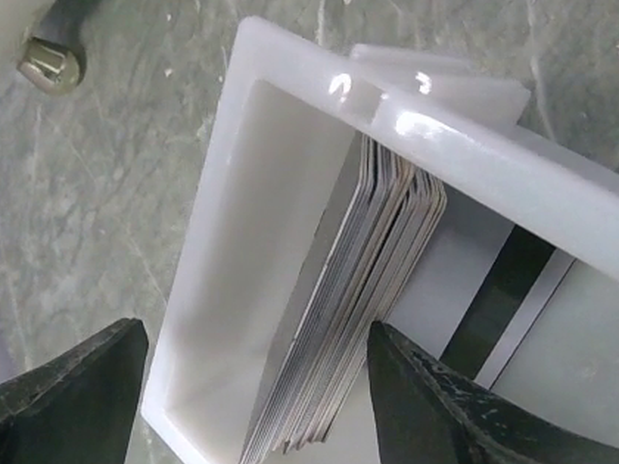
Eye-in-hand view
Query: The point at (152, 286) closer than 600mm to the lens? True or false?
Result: true
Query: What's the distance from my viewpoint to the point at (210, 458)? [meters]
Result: Approximately 0.159m.
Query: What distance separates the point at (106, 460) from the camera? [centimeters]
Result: About 11.6cm.
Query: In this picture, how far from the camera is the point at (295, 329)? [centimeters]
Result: Maybe 14.3cm.
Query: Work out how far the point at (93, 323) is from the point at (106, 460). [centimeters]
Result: I'd say 22.6cm.
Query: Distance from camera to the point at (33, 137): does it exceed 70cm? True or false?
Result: false
